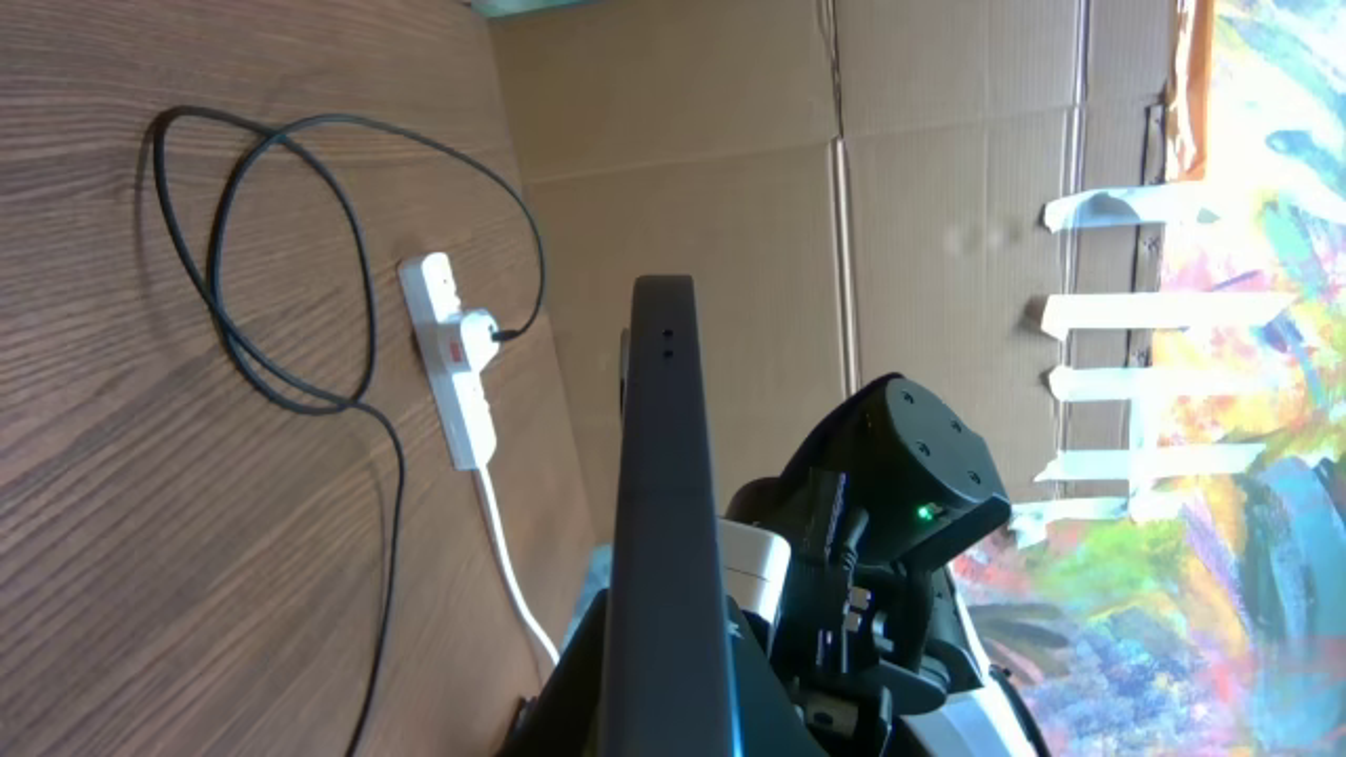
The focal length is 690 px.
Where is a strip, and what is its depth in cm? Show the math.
Position in the image: (1143, 308)
Edges: (1041, 317), (1279, 311)
Span in pixels = sqrt((1279 - 1041)^2 + (317 - 311)^2) = 238 px
Physical span: about 32.9 cm
Distance from the camera = focal length * physical span / span in pixels = 690 * 32.9 / 238 = 95.4 cm
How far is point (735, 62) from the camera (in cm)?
89.0
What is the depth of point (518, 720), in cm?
74.4
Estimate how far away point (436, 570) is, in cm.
60.5
